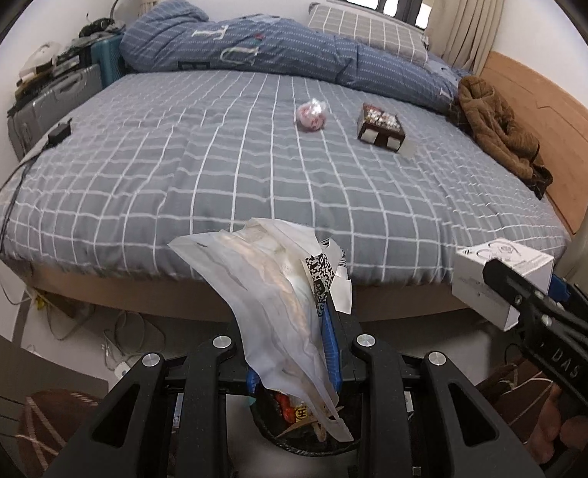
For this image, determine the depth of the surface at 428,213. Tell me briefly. About 31.3 cm from the camera.
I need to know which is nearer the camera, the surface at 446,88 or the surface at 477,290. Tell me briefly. The nearer one is the surface at 477,290.
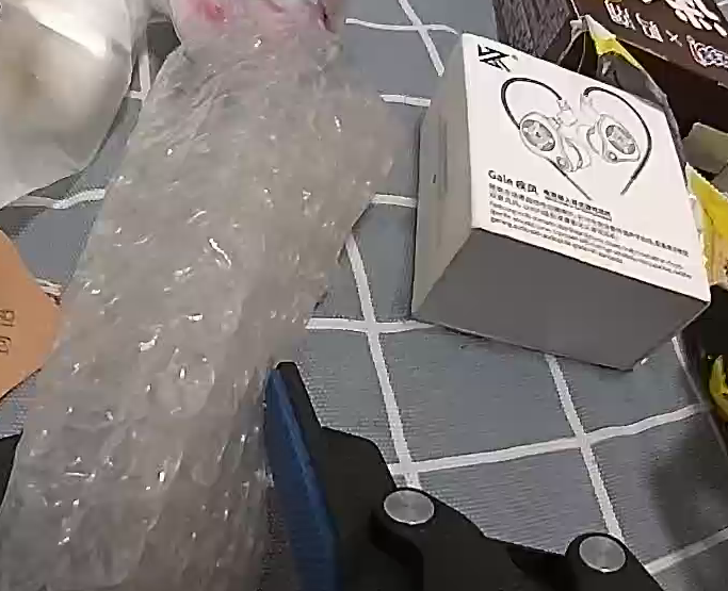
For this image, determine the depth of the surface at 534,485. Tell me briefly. About 14.9 cm from the camera.
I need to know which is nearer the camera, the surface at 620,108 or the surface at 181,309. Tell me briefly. The nearer one is the surface at 181,309.
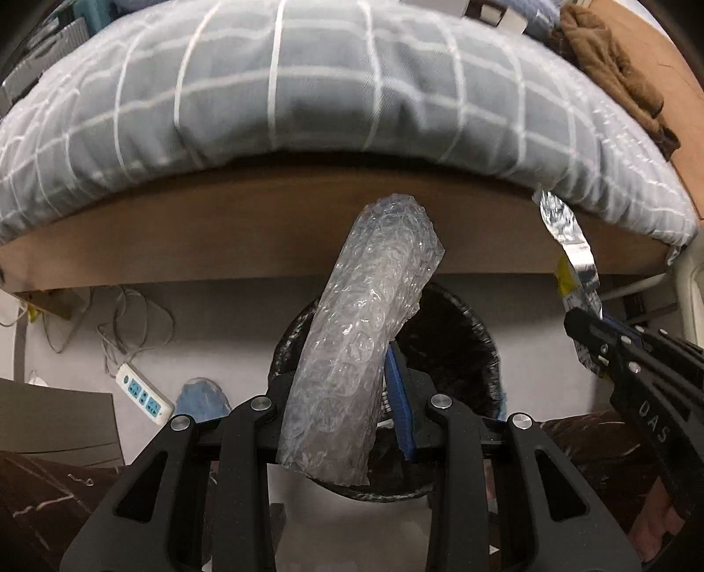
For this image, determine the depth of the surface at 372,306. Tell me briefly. About 10.2 cm from the camera.
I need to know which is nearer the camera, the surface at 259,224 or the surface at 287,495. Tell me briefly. The nearer one is the surface at 259,224.
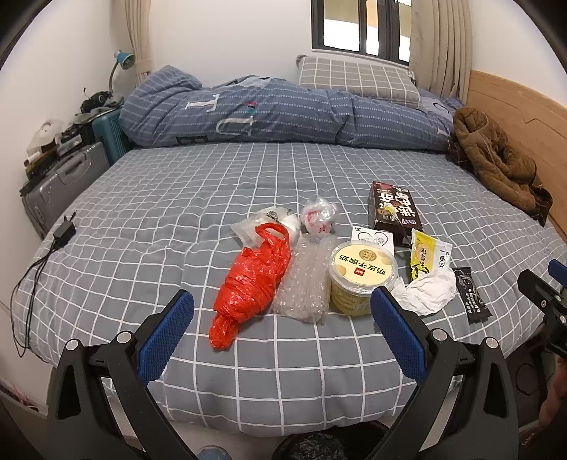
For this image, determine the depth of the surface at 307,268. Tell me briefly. About 29.2 cm from the camera.
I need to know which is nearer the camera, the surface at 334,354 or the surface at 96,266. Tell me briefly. The nearer one is the surface at 334,354.
